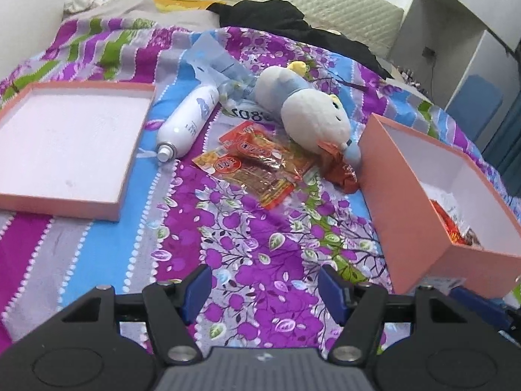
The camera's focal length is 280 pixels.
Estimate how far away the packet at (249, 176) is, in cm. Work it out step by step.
Actual size ~ 14.4 cm
Opposite edges: (209, 151), (284, 198)
Size in the image = sqrt((284 - 209)**2 + (198 - 151)**2) = 89 px
Depth = focal length * actual size / size in the image = 280 * 14.4 / 89 = 45.3 cm
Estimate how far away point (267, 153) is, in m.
0.460
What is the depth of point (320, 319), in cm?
28.1
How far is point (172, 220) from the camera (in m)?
0.328
